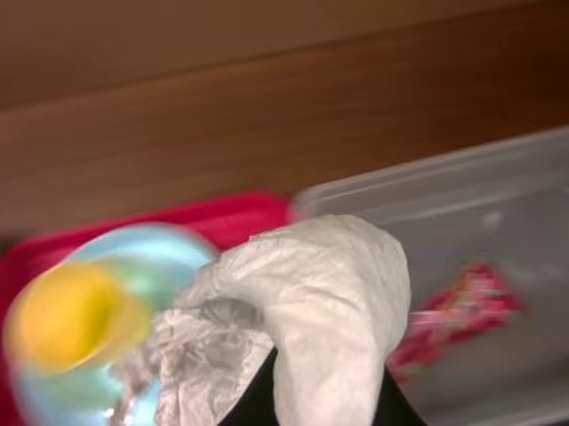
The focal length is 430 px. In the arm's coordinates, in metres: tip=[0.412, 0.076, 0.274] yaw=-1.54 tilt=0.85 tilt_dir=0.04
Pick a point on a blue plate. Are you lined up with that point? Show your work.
Blue plate: at (159, 253)
Spot straight below the gripper: (327, 368)
Error right in the picture ≈ -0.149 m
Error up in the picture ≈ 0.093 m
Picture right, in the arm's axes = (cos(yaw), sin(yaw)) = (cos(-1.54), sin(-1.54)) = (0.031, -1.000)
Picture up, in the arm's axes = (-sin(yaw), cos(yaw)) = (1.000, 0.031)
Move = error right × picture right + error up × picture up = -0.149 × (0.031, -1.000) + 0.093 × (1.000, 0.031) = (0.088, 0.152) m
Target = tip + move = (0.412, 0.076) + (0.088, 0.152) = (0.500, 0.228) m
Length of the move = √(0.088² + 0.152²) = 0.176 m
Lined up (within 0.02 m)? 0.176 ≥ 0.02, so no
